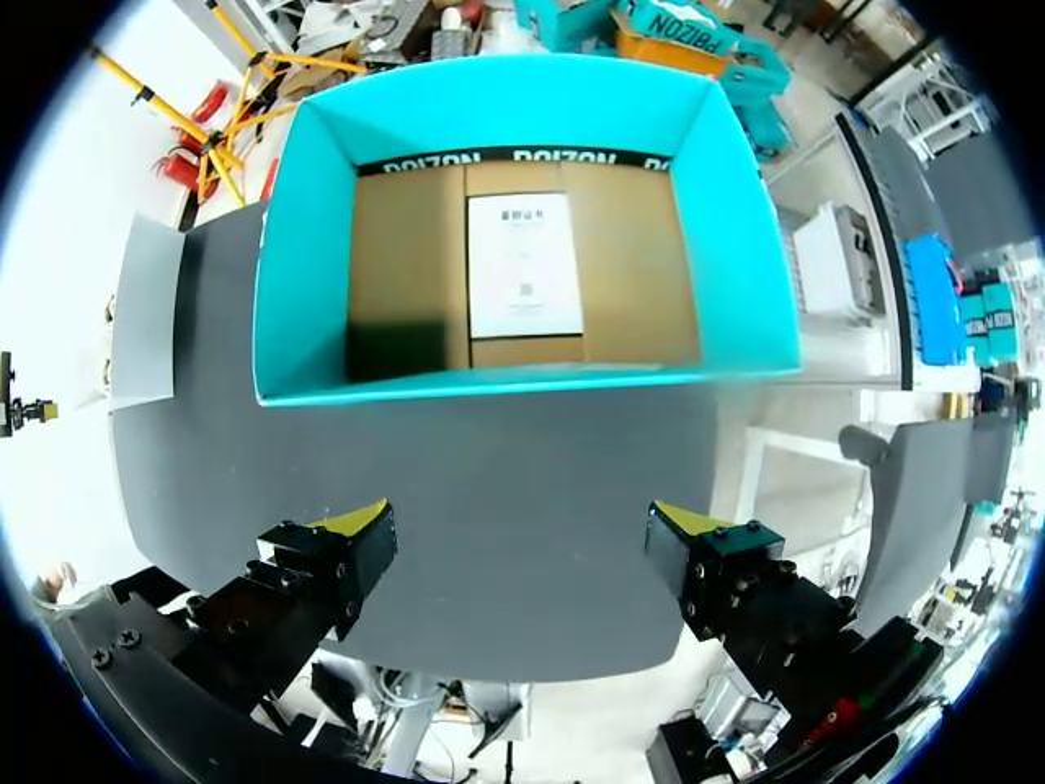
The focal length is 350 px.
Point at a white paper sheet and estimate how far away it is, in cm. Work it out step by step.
Position in the image: (524, 263)
Edges: (469, 267), (577, 263)
Size in pixels = √((577 − 469)² + (267 − 263)²) = 108 px
Physical size ≈ 11.4 cm
Depth = focal length × physical size / size in pixels = 350 × 11.4 / 108 = 36.9 cm
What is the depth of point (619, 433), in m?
0.352
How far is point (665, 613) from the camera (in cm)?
35.8
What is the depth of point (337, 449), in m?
0.349
